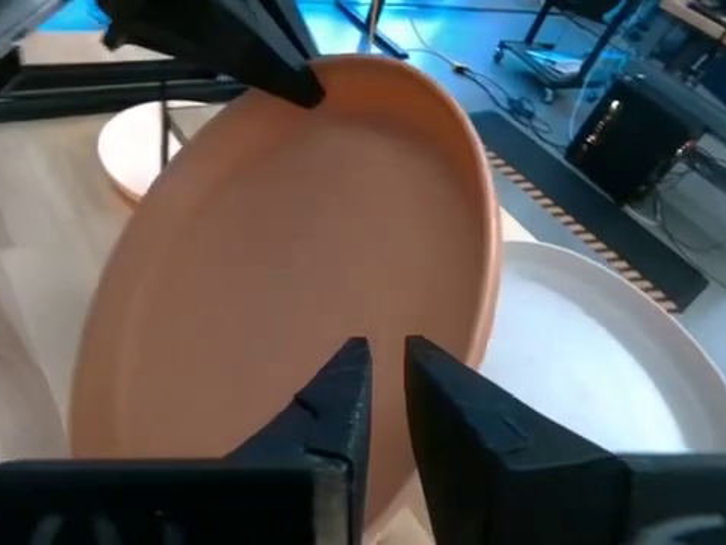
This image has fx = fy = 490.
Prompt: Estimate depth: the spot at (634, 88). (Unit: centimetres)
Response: about 243.3 cm

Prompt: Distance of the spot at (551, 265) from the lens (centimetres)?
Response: about 32.1 cm

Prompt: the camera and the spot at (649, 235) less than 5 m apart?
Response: yes

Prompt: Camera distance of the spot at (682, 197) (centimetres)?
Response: about 274.7 cm

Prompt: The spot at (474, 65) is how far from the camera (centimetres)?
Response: about 326.7 cm

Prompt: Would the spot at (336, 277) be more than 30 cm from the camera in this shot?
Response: no

